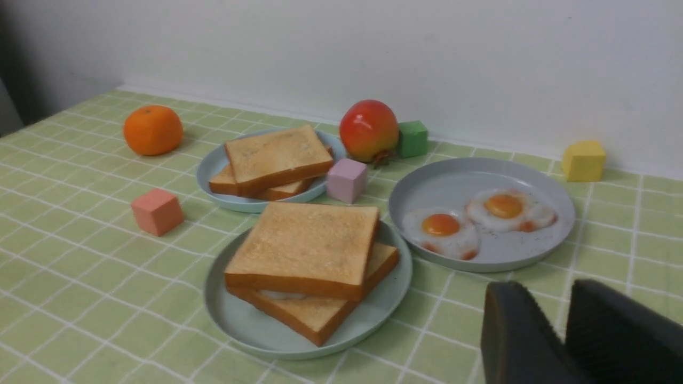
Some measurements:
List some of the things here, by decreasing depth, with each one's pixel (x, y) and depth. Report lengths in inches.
- orange fruit: [154, 130], 26.3 in
- round gray plate: [215, 160], 25.5 in
- green cube: [413, 142], 24.7 in
- red pomegranate: [369, 130], 23.0 in
- toast bread slice: [259, 163], 22.7 in
- toast bread slice: [224, 182], 22.7 in
- round gray plate: [451, 183], 22.5 in
- pink cube: [346, 180], 21.5 in
- yellow cube: [582, 161], 21.4 in
- pink cube: [157, 212], 20.9 in
- fried egg: [497, 210], 20.2 in
- fried egg: [448, 233], 19.3 in
- toast bread slice: [323, 250], 16.8 in
- round gray plate: [253, 332], 16.3 in
- toast bread slice: [316, 318], 15.7 in

